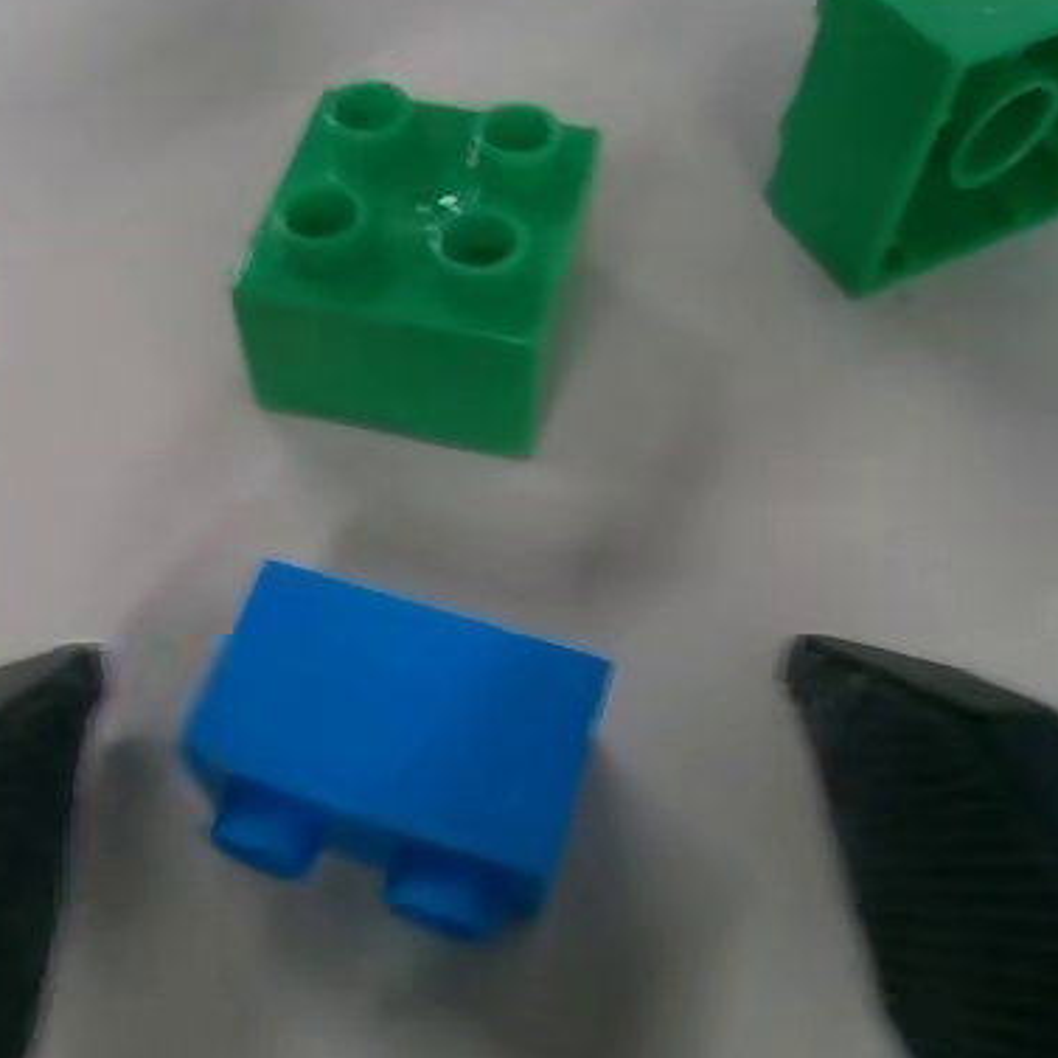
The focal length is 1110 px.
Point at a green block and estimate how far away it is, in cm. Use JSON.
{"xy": [397, 296], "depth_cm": 11.4}
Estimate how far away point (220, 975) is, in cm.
10.3
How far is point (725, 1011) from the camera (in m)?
0.098
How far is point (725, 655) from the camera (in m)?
0.116
